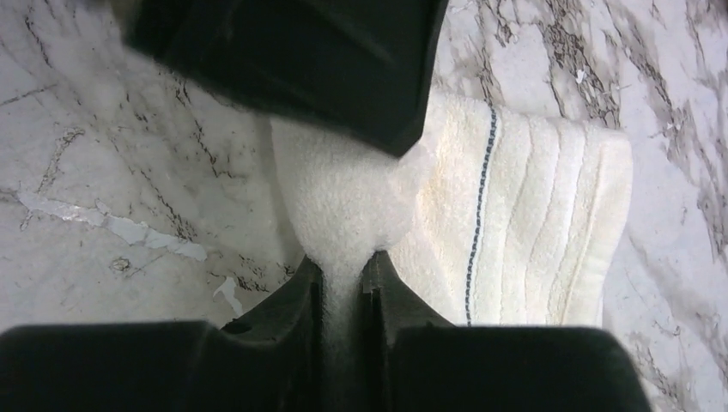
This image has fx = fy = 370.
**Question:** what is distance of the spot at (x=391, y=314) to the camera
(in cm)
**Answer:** 8.0

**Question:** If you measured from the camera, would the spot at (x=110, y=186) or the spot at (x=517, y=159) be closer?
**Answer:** spot at (x=110, y=186)

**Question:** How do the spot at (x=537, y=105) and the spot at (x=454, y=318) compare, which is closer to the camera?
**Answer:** spot at (x=454, y=318)

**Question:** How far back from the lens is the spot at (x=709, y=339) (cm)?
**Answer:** 26.2

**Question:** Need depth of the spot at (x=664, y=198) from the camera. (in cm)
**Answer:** 24.5

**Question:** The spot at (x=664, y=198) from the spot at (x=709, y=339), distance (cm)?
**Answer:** 11.1

